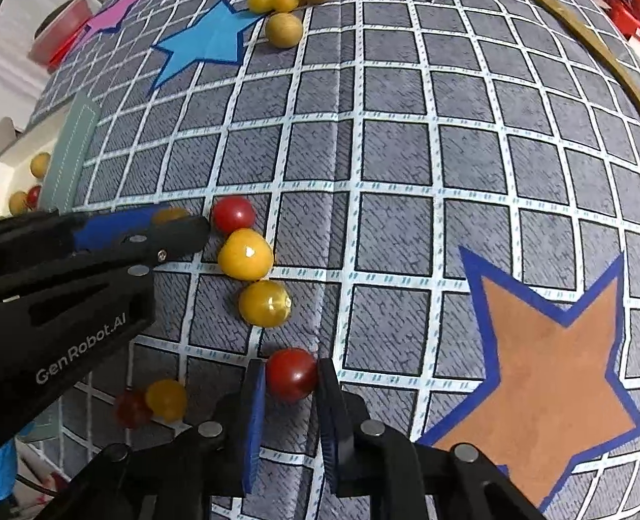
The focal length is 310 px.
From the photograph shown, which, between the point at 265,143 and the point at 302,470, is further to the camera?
the point at 265,143

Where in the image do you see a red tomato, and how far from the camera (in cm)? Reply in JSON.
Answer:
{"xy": [290, 374], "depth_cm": 10.4}

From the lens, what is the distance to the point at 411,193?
141 millimetres

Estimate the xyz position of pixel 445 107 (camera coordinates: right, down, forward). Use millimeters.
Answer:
(70, -84, 147)

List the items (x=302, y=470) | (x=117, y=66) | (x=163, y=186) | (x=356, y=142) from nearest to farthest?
(x=302, y=470) → (x=356, y=142) → (x=163, y=186) → (x=117, y=66)

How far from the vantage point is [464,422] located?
11.2cm

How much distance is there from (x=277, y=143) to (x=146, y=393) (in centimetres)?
15.3

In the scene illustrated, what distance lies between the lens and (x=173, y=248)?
12.2cm

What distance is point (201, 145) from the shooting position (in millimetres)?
172

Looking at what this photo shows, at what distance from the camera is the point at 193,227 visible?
0.448ft

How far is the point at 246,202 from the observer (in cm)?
14.4

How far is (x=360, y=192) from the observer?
14.4 cm

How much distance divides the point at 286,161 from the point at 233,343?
0.10m

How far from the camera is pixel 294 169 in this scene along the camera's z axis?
15.4 centimetres

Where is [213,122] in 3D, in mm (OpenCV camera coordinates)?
(-64, -87, 174)

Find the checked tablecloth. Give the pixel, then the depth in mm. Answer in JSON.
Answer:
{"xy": [397, 158], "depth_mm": 146}

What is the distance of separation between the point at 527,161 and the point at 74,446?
343mm

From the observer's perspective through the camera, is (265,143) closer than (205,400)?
No

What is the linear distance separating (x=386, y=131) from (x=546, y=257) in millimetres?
101
